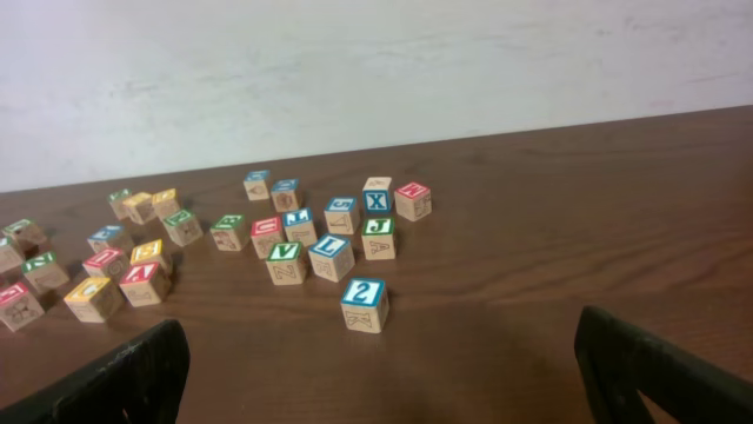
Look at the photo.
the butterfly block seen at column 95, row 300 lateral side: left
